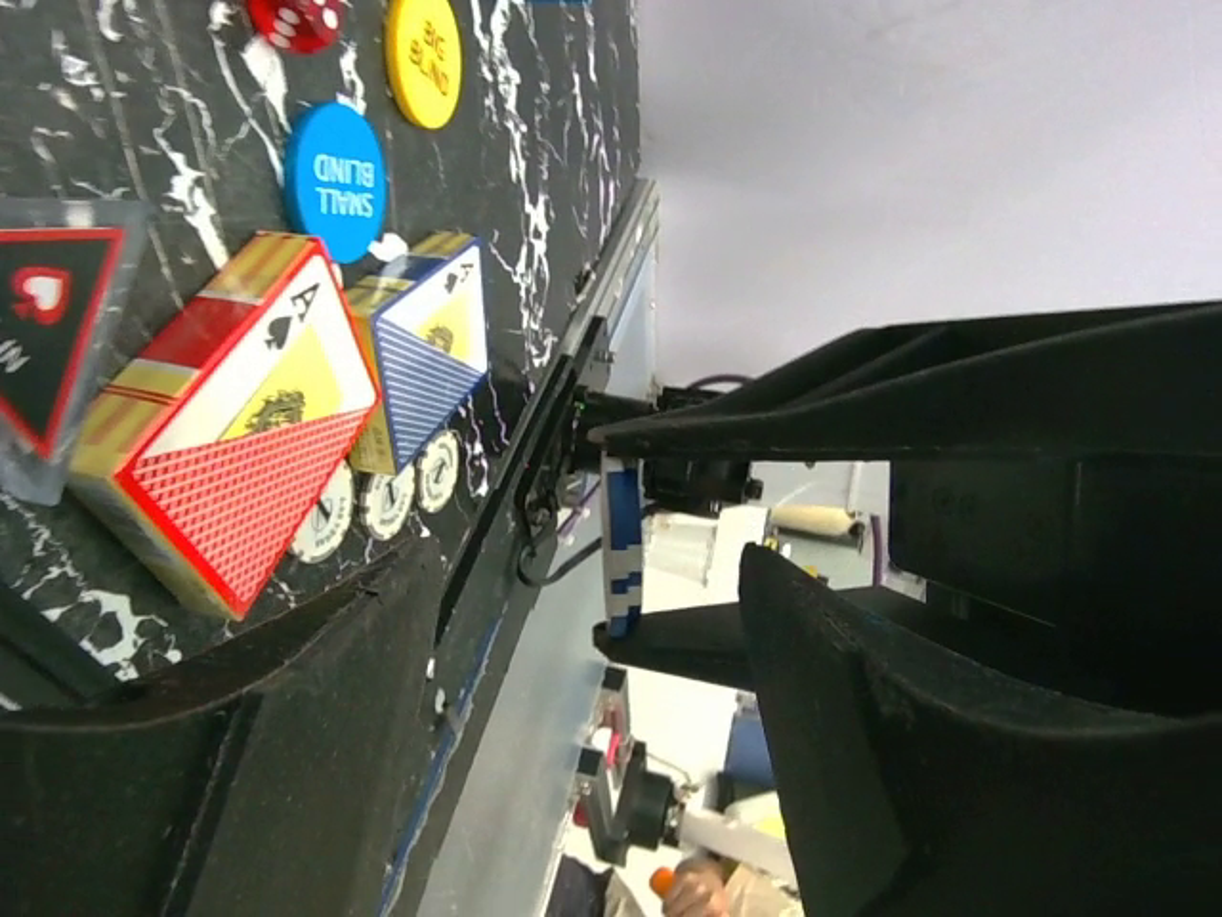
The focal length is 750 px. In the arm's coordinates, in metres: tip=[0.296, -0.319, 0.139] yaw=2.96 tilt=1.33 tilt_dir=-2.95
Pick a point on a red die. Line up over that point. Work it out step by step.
Red die: at (298, 37)
Spot straight below the gripper: (587, 556)
Gap right in the image ≈ 0.091 m, after correcting for the viewing angle (in raw pixels, the point is left of the landing spot)
Gap up in the image ≈ 0.091 m
Image right, in the arm's axes = (cos(yaw), sin(yaw)) = (cos(2.96), sin(2.96)) = (-0.984, 0.181)
Image up, in the arm's axes = (-sin(yaw), cos(yaw)) = (-0.181, -0.984)
Move = gap right × image right + gap up × image up = 0.091 × (-0.984, 0.181) + 0.091 × (-0.181, -0.984) = (-0.106, -0.073) m
Target = tip + move = (0.296, -0.319) + (-0.106, -0.073) = (0.190, -0.392) m
Length of the move = √((-0.106)² + (-0.073)²) = 0.129 m
Lined up already (within 0.02 m)? 0.129 ≥ 0.02, so no
